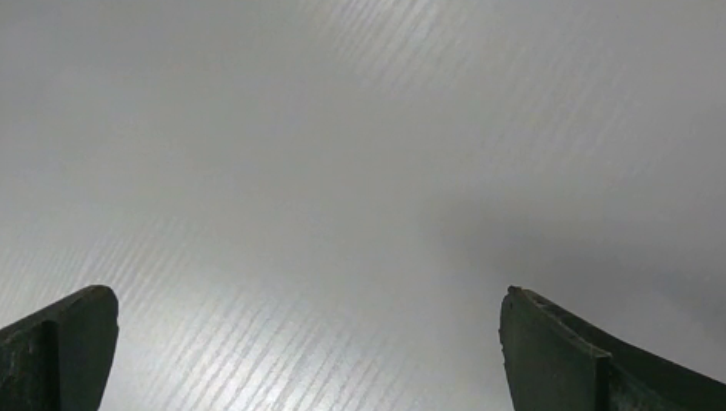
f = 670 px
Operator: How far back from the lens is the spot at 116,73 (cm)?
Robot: Approximately 30.2 cm
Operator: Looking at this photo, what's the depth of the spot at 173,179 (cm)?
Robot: Approximately 28.1 cm
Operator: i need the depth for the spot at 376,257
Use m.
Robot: Approximately 0.242 m
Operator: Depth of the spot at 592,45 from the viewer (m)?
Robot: Approximately 0.225 m
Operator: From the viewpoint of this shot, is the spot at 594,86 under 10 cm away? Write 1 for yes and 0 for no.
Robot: 0
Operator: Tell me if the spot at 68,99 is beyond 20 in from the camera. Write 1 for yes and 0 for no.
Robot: 0
